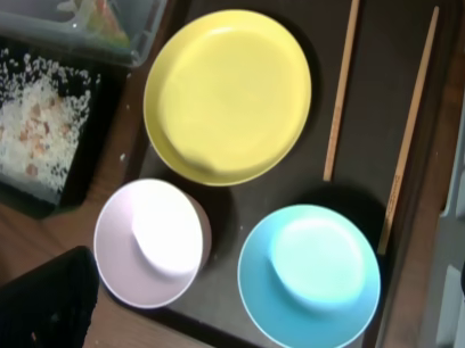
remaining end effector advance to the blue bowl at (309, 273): 0.193 m
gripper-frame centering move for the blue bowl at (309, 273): Right 0.034 m, down 0.186 m
